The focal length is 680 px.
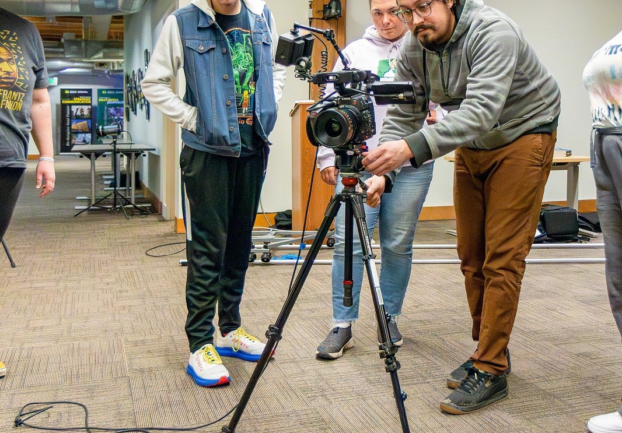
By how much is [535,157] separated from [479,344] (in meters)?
0.61

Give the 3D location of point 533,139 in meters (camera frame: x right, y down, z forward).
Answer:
(0.66, -0.23, 2.00)

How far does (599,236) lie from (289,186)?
2.59 m

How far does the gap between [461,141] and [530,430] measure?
0.84 m

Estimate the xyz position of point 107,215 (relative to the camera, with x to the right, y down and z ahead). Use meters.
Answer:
(-2.05, -0.01, 6.98)

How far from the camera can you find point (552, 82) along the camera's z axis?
6.82ft

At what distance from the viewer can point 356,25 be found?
5892mm

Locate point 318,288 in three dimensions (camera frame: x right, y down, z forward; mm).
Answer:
(41, 392, 3739)

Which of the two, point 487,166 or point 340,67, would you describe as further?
point 340,67

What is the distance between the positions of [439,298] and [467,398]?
4.74 feet

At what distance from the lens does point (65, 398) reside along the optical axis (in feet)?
7.30

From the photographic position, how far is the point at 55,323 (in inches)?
123

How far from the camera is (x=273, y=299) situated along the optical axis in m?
3.50

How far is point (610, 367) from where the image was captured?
2.40 metres

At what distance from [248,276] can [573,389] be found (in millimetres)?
2223

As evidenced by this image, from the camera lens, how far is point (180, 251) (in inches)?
193

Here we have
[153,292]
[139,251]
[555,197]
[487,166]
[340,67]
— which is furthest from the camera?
[555,197]

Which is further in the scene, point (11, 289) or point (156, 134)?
point (156, 134)

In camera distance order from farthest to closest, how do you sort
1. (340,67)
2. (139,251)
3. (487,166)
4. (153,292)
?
1. (139,251)
2. (153,292)
3. (340,67)
4. (487,166)

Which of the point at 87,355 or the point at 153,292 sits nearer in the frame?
the point at 87,355

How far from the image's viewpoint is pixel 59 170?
14.2 metres

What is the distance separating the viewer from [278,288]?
148 inches

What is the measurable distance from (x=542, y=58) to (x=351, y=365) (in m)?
4.88
